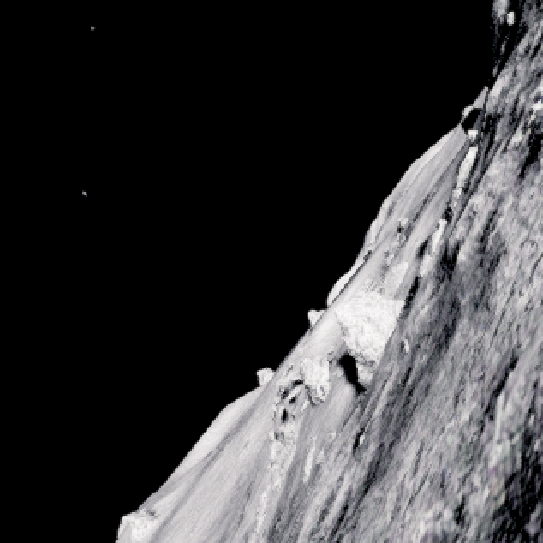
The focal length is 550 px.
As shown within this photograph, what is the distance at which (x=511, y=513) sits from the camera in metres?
1.64

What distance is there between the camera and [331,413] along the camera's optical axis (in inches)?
1068

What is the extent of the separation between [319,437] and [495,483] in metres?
26.6

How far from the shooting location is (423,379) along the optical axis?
3.09m

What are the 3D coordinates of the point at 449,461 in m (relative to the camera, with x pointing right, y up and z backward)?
(0.70, -0.71, -2.19)

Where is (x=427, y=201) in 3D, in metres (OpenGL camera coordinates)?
(11.04, 5.03, -36.92)

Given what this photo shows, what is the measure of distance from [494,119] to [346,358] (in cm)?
2525

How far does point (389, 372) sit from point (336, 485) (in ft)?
2.70

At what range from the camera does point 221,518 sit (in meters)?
46.3

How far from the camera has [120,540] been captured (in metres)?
78.4

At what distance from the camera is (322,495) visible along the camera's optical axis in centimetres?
416

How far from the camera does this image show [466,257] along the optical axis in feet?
10.9

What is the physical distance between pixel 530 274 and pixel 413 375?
4.30ft

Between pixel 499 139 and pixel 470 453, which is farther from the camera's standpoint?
pixel 499 139

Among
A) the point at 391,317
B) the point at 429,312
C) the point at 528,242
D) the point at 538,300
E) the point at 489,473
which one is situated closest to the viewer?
the point at 489,473

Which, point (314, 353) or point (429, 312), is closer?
point (429, 312)

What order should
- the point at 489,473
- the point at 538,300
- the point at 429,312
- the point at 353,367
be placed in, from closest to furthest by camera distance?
the point at 489,473, the point at 538,300, the point at 429,312, the point at 353,367

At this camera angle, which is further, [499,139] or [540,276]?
[499,139]

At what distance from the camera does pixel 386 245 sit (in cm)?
4431

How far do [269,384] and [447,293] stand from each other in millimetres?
62833

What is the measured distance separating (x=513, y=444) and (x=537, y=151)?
1.76 meters

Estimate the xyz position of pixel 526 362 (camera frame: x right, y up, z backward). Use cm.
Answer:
(90, -31, -190)

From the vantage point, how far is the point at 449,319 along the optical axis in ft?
10.3
